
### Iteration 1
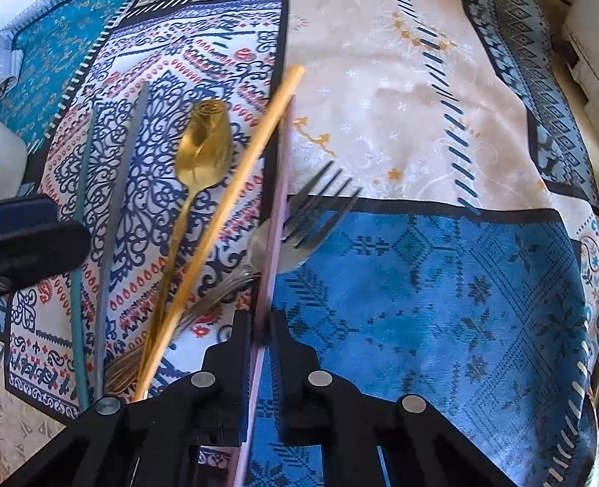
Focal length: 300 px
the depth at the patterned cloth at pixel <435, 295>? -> roughly 0.128 m
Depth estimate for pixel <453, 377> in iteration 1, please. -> roughly 0.118 m

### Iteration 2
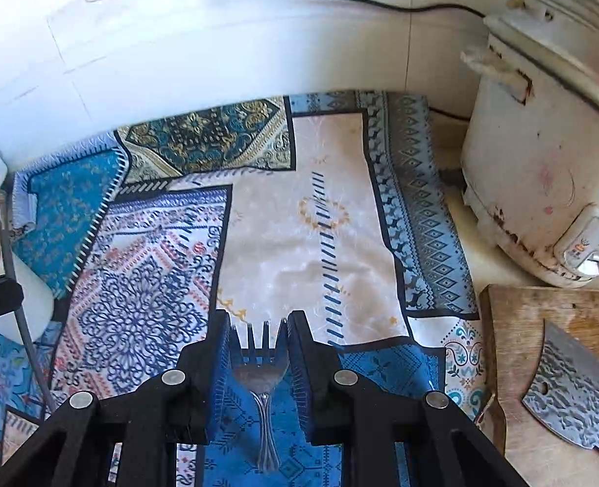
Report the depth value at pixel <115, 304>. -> roughly 0.258 m
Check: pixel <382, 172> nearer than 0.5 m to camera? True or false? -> true
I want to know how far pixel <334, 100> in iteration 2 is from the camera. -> roughly 0.347 m
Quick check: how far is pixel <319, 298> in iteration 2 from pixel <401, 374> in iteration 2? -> roughly 0.097 m
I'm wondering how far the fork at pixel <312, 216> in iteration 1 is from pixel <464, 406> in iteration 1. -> roughly 0.119 m
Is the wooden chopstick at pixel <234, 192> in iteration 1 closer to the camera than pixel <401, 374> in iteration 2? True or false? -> true
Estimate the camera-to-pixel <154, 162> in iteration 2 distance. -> roughly 0.388 m
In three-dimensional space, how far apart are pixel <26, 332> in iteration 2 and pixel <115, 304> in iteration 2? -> roughly 0.142 m
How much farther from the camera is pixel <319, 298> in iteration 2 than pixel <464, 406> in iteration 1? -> 0.146 m
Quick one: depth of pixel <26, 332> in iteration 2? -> roughly 0.118 m
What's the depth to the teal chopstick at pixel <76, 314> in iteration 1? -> roughly 0.127 m
